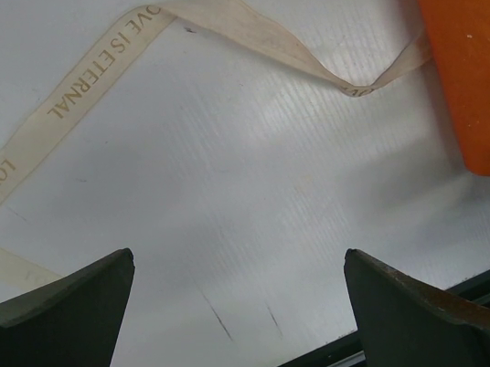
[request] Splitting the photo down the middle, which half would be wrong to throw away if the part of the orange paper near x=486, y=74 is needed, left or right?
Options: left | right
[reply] right
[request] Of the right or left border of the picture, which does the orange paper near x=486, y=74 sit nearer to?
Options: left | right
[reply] right
